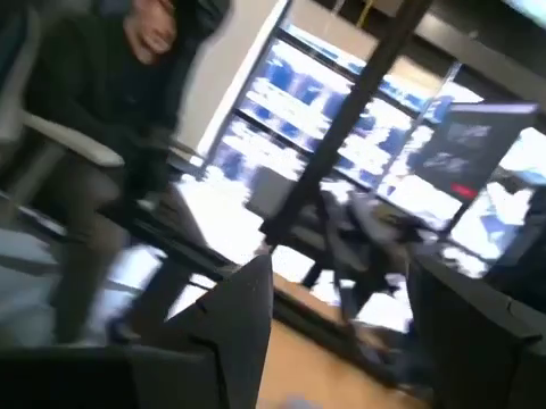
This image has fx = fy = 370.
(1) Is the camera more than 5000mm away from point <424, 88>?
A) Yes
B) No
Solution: B
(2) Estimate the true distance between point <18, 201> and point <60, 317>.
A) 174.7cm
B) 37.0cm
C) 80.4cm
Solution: B
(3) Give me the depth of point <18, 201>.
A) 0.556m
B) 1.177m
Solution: B
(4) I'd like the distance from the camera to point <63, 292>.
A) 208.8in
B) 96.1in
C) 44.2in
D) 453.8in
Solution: C
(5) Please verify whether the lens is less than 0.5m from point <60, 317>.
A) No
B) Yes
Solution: A
